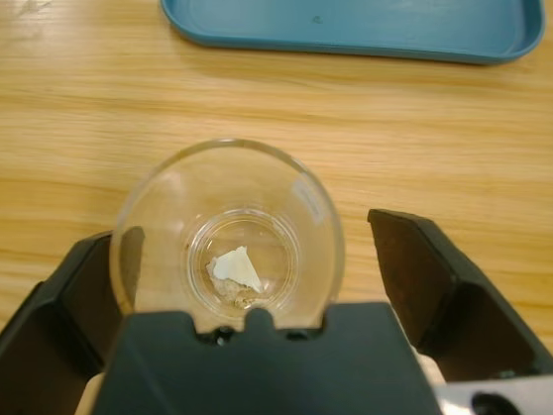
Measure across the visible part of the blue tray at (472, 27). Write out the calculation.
Real size ≈ 22.6 cm
Edge pixels: (176, 27), (543, 27)
Size in the image = 543 - 176 = 367 px
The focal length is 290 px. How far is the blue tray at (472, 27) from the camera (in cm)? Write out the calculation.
Depth = focal length × real size / size in the image = 290 × 22.6 / 367 = 17.9 cm
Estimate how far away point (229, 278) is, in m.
0.168
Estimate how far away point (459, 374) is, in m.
0.076
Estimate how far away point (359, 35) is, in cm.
18.1
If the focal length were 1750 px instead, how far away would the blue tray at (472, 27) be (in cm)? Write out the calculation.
Depth = focal length × real size / size in the image = 1750 × 22.6 / 367 = 107.8 cm
